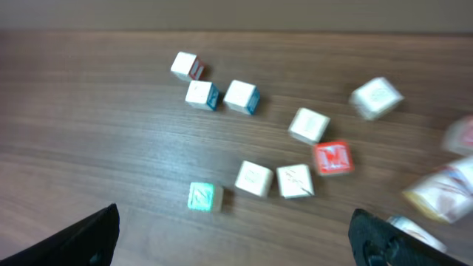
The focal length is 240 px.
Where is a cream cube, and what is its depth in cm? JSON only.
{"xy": [255, 174], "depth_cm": 26.4}
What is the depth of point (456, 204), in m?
0.208
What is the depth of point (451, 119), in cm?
25.4
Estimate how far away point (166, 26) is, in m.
0.400
